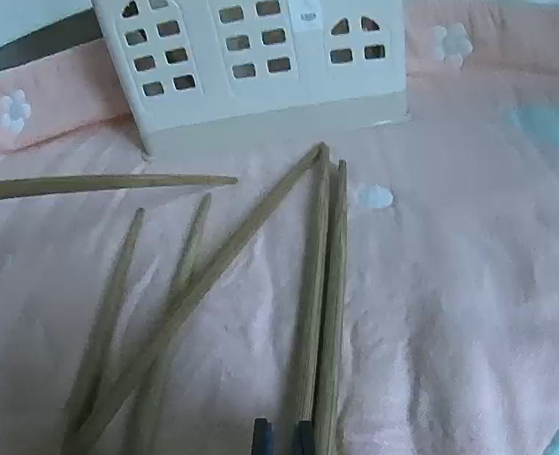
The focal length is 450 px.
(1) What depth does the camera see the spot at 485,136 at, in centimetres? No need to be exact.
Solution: 28 centimetres
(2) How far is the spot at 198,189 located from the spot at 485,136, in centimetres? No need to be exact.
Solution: 19 centimetres
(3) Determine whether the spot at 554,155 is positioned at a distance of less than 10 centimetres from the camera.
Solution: no
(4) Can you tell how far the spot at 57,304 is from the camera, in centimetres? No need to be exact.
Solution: 21 centimetres
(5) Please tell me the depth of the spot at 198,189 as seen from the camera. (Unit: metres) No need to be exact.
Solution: 0.27 metres
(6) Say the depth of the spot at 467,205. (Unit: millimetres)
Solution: 220 millimetres
